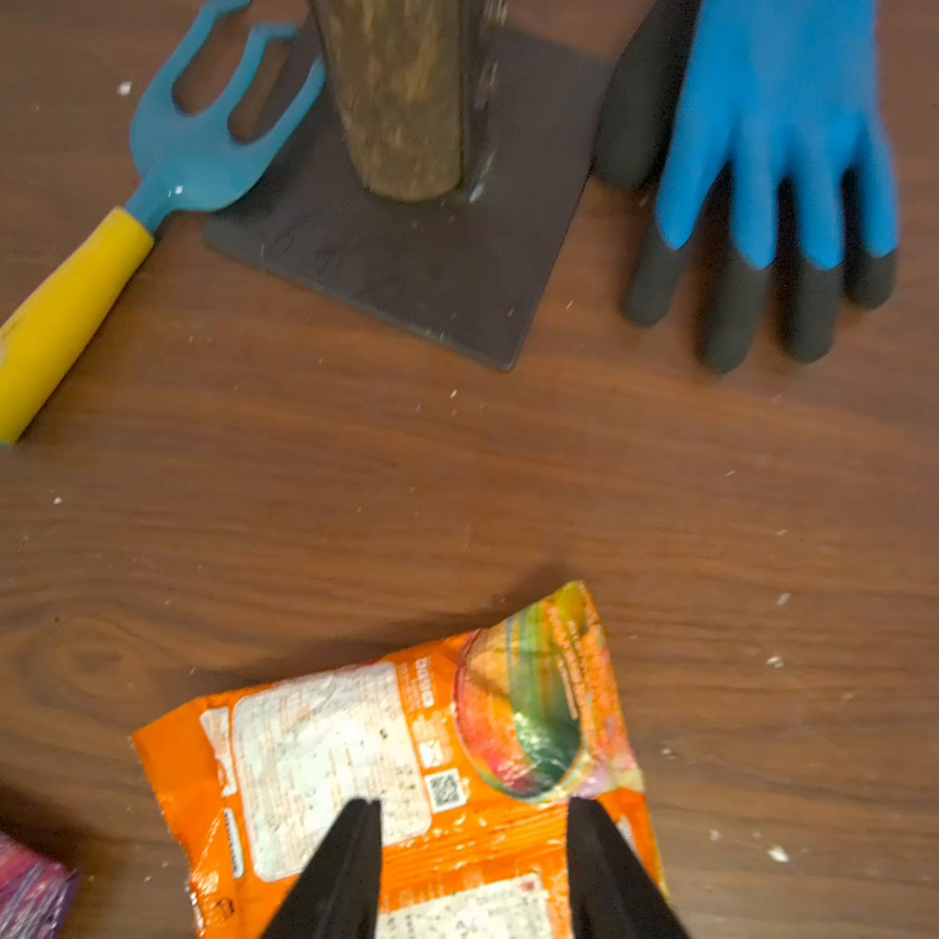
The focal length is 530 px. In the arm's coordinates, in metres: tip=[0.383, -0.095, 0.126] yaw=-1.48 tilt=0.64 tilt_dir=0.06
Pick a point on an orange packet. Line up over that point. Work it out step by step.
Orange packet: pixel (477, 728)
Going straight down, the gripper lands at: (459, 712)
Gap right in the image ≈ 0.007 m
Gap up in the image ≈ -0.006 m
Image right, in the arm's axes = (cos(yaw), sin(yaw)) = (cos(-1.48), sin(-1.48)) = (0.091, -0.996)
Image up, in the arm's axes = (-sin(yaw), cos(yaw)) = (0.996, 0.091)
Move = gap right × image right + gap up × image up = 0.007 × (0.091, -0.996) + (-0.006) × (0.996, 0.091) = (-0.005, -0.008) m
Goal = tip + move = (0.383, -0.095) + (-0.005, -0.008) = (0.378, -0.103) m
Length of the move = √((-0.005)² + (-0.008)²) = 0.009 m
Already lined up (within 0.02 m)? 0.009 < 0.02, so yes
